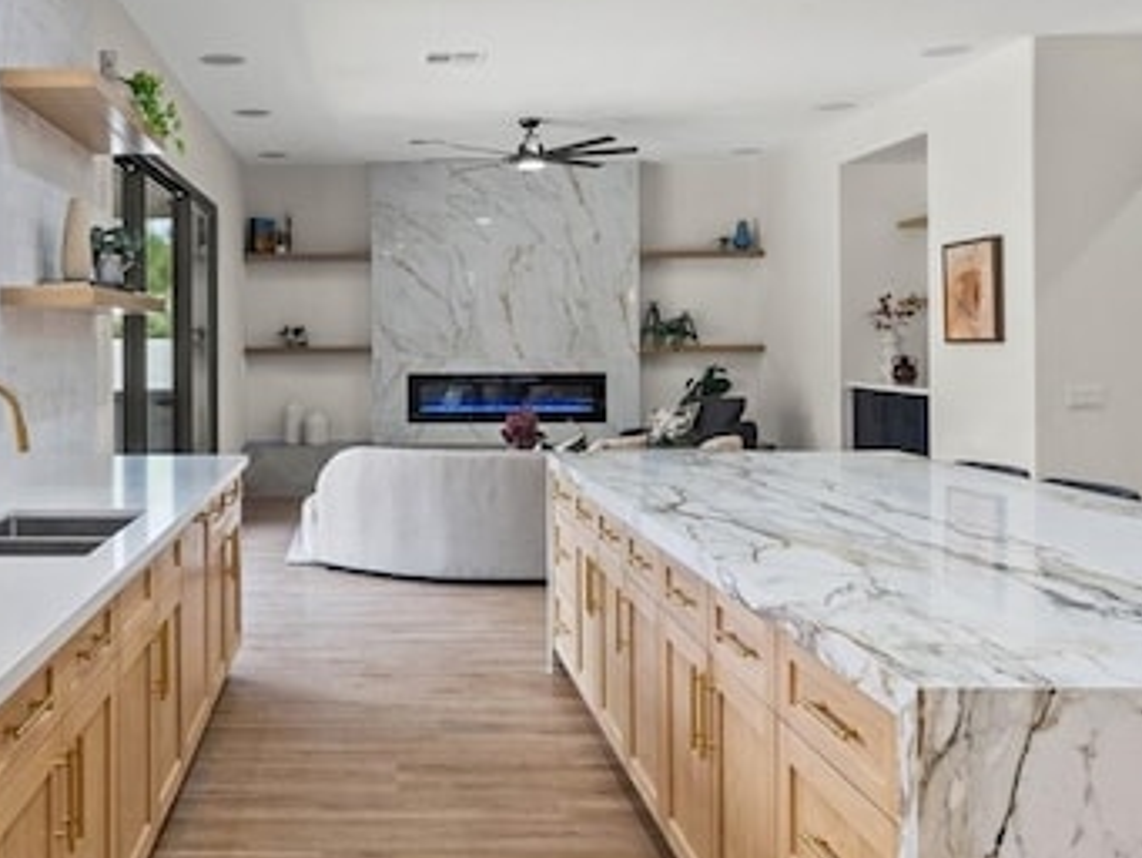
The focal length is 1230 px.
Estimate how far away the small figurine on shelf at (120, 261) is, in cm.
432.0
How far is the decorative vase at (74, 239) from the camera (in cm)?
408.6
